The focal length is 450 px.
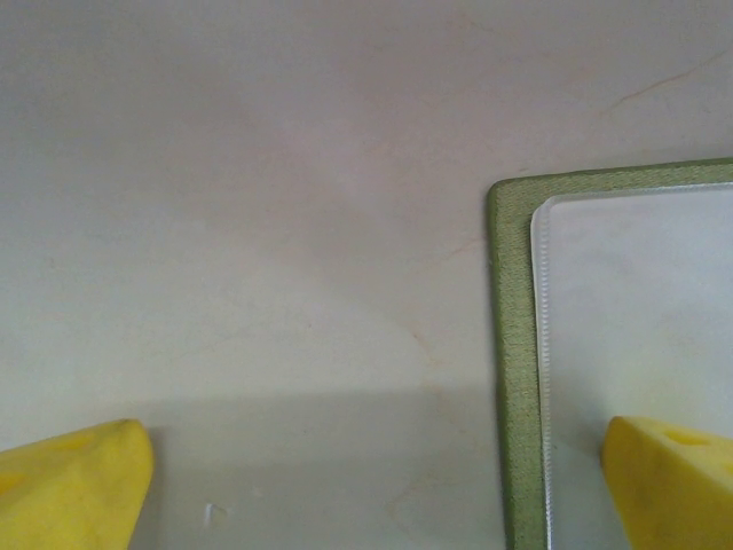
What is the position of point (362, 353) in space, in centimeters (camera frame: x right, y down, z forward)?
(-0.1, 1.7, 9.8)

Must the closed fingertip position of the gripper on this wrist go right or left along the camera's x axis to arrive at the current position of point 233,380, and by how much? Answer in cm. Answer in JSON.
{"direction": "left", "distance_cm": 3.1}

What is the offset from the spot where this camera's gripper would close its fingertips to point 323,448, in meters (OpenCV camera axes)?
(-0.011, 0.004, 0.007)

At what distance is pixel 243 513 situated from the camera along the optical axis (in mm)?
101

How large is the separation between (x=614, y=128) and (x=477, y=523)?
92 mm

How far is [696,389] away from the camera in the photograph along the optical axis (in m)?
0.098

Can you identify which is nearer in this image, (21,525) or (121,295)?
(21,525)

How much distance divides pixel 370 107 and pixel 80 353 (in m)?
0.083

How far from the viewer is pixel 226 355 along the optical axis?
0.324ft

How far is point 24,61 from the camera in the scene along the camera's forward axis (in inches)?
3.75

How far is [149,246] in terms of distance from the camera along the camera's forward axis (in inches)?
3.84

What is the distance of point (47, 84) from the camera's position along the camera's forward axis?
9.5cm

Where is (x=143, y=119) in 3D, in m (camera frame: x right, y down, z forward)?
(-0.048, -0.033, 0.096)

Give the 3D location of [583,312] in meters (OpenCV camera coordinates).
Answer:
(0.047, 0.008, 0.097)

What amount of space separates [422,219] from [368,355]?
0.032 meters

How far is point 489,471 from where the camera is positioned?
100 millimetres

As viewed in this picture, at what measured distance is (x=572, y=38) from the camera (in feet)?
0.307

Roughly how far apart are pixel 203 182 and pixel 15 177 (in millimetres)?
41

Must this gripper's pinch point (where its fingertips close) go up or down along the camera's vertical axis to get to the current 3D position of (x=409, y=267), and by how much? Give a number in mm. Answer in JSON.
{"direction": "up", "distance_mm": 36}

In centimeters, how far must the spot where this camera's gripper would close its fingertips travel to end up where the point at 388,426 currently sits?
0.7

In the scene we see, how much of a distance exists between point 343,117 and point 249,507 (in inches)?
3.49

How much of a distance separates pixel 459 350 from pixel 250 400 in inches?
1.87

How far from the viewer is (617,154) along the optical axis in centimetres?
9.5

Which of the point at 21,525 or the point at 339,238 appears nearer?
the point at 21,525

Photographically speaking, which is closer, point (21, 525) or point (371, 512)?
point (21, 525)
